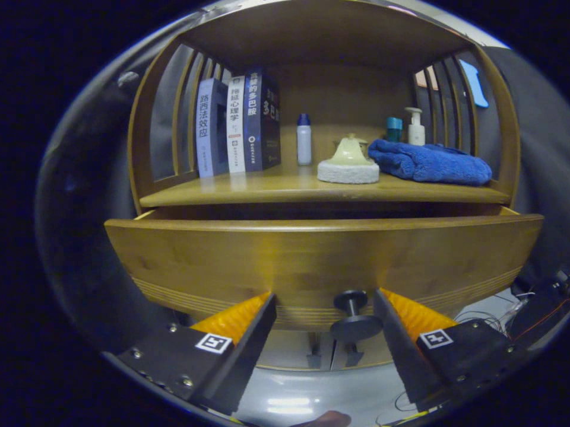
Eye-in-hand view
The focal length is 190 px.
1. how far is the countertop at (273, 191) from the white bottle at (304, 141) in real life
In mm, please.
262
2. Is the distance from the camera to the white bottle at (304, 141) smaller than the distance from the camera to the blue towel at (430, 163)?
Nope
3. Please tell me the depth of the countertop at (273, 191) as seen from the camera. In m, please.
0.194
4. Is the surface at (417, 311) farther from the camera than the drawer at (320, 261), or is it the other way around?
drawer at (320, 261)
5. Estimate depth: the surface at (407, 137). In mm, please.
428
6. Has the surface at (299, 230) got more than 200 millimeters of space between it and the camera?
Nope
